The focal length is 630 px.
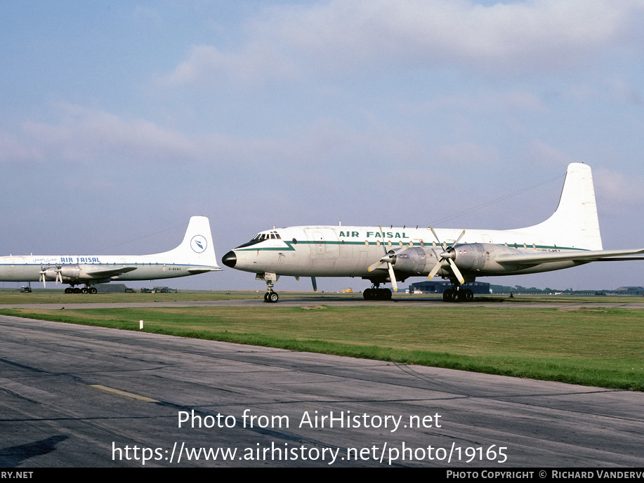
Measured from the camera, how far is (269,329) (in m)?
27.3

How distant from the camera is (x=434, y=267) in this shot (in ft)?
162

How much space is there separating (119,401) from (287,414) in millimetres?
2981

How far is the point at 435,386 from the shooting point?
502 inches

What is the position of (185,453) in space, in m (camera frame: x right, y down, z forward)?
(-1.58, 2.46, 7.21)

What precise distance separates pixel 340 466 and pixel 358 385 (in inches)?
231

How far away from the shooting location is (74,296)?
7787cm

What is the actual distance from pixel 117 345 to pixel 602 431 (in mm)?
15341

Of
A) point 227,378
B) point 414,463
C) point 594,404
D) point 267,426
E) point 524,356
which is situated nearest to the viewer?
point 414,463

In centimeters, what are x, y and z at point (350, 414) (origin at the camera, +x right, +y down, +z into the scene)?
(43, 265, 960)

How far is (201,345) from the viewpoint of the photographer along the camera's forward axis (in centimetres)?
2024

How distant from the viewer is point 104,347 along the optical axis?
1908 cm

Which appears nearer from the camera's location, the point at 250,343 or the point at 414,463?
the point at 414,463

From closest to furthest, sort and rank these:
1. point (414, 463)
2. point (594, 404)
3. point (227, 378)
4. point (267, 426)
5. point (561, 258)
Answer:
point (414, 463), point (267, 426), point (594, 404), point (227, 378), point (561, 258)

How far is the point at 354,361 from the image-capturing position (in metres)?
16.8

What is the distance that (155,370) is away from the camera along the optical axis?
14306 millimetres

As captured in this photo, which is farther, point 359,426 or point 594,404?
point 594,404

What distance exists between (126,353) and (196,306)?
3099 cm

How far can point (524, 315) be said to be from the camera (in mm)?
36030

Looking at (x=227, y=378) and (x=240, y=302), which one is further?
(x=240, y=302)

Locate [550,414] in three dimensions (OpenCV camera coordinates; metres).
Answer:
(3.65, 2.77, 10.09)

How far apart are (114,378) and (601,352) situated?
14.9 m

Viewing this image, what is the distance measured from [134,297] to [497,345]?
63.6m
